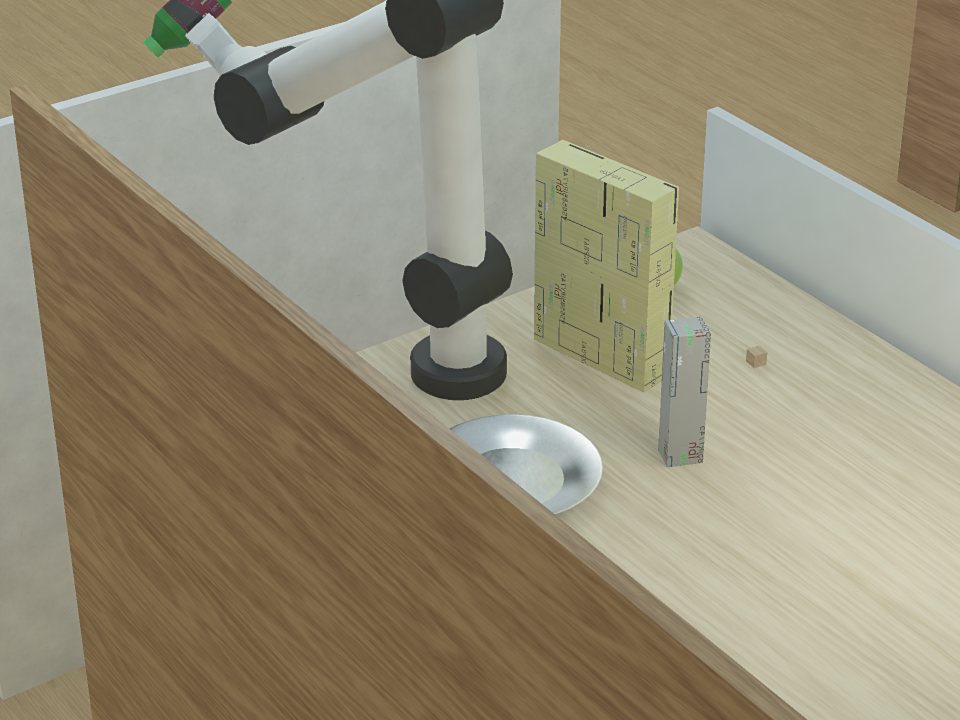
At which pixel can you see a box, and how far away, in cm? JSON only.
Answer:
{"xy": [684, 391], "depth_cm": 267.3}

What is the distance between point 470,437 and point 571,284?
268 millimetres

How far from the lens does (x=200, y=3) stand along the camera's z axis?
2.95 metres

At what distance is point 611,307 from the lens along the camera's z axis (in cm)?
285.0

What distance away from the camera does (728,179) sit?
3.18 metres

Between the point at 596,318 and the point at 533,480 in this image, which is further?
the point at 596,318

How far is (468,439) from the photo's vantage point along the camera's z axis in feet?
9.06

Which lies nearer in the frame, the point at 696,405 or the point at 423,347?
the point at 696,405

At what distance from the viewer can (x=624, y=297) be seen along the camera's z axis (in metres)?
2.83

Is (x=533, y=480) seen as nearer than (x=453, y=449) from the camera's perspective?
No

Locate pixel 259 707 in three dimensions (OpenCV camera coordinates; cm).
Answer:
(-24.7, 39.0, 244.8)

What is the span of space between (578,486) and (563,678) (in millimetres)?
853

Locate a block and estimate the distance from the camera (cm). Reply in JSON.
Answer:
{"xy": [756, 356], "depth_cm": 291.4}

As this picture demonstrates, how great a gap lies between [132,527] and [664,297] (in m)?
0.74

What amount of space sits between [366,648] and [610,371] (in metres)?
0.85

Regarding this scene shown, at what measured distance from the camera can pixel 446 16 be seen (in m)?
2.57

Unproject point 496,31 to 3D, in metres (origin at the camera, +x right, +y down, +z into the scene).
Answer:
(0.025, -0.502, 3.334)

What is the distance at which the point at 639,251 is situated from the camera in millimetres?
2771

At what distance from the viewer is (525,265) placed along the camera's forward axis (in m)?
3.60
